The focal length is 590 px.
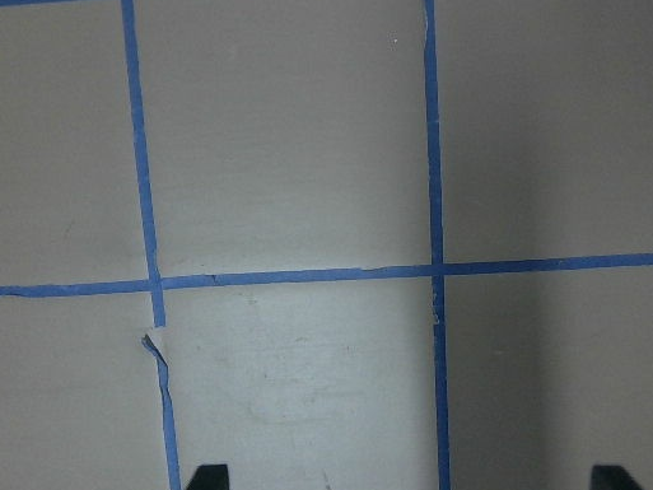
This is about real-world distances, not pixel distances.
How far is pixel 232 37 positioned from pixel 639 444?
19.19 inches

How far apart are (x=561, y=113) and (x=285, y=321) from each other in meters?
0.286

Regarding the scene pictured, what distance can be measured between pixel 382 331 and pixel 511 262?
0.123m

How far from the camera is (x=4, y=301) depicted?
1.743 feet

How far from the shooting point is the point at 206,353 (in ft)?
1.705

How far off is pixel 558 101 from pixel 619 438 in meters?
0.294

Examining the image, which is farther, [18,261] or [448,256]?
[18,261]

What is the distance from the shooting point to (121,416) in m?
0.534

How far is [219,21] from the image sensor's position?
1.591 ft

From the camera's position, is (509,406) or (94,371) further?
(94,371)

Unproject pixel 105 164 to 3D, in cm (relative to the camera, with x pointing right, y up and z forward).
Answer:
(-18.5, 6.7, 50.9)

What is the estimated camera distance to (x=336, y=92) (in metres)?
0.482

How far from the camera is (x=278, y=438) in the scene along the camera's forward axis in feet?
1.715

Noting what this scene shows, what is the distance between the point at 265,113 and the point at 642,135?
0.306m

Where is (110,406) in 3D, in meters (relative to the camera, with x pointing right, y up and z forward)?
(-0.193, -0.145, 0.534)

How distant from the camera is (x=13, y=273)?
0.527 metres

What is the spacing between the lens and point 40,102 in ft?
1.664

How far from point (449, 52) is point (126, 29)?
0.860 ft

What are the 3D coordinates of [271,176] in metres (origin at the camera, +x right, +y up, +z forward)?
(-0.045, 0.057, 0.496)

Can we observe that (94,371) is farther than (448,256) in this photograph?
Yes

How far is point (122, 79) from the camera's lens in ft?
1.635
